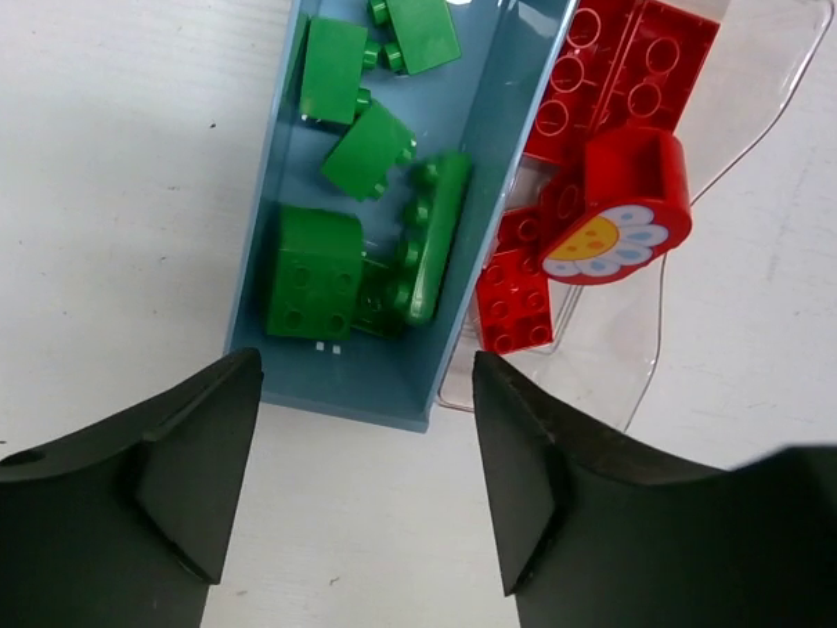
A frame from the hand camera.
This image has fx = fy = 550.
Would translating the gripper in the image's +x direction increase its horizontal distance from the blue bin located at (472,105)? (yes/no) No
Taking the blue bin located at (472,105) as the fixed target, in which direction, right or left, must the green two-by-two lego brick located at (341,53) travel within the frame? right
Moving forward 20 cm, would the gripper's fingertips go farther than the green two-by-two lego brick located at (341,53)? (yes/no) Yes
